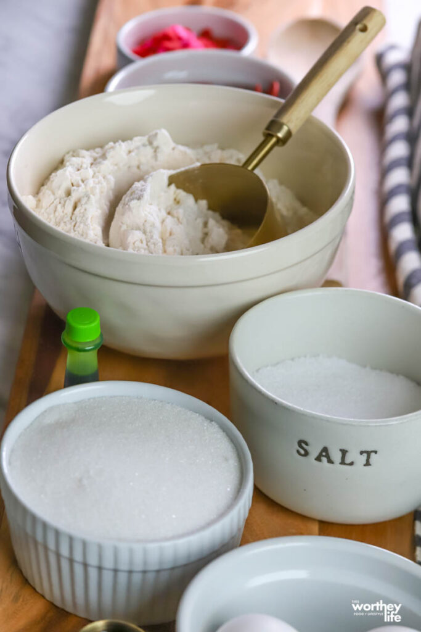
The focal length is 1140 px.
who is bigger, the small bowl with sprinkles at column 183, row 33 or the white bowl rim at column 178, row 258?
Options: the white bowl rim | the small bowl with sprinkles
the white bowl rim
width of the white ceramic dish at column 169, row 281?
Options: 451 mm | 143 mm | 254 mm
143 mm
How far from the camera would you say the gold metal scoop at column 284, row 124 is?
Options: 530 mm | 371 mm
530 mm
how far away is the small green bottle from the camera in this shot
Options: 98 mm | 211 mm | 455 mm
455 mm
